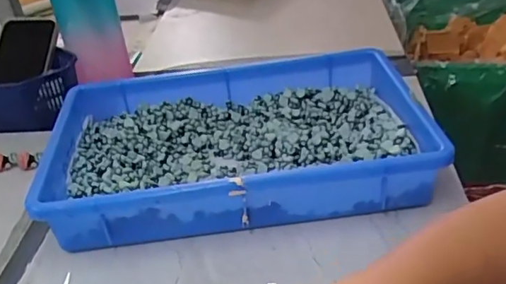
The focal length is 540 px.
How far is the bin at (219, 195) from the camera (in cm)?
55.1
